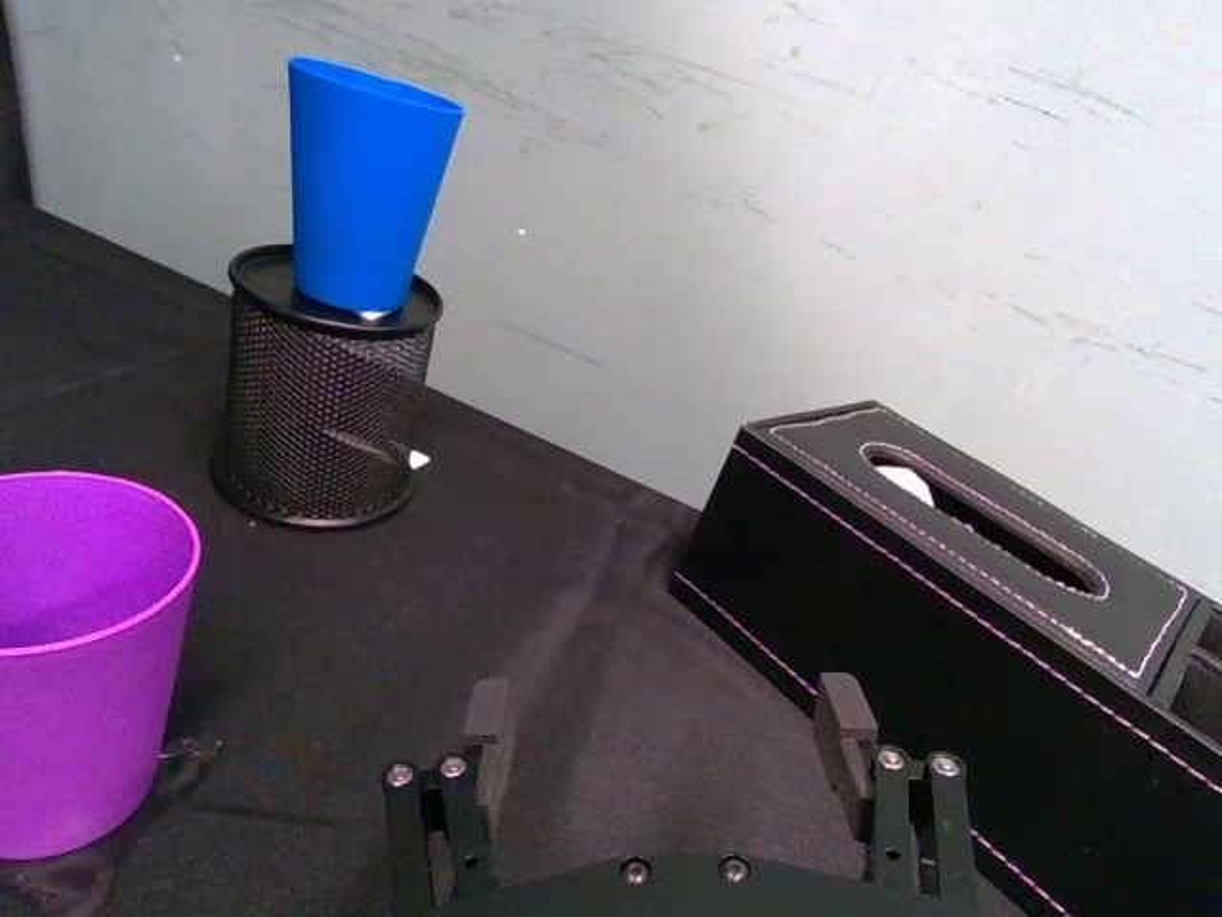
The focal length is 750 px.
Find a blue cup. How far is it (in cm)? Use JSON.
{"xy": [367, 184], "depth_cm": 26.6}
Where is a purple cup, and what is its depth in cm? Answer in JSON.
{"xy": [77, 650], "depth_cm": 14.4}
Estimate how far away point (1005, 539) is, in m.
0.339
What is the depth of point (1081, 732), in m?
0.248
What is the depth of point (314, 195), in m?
0.272
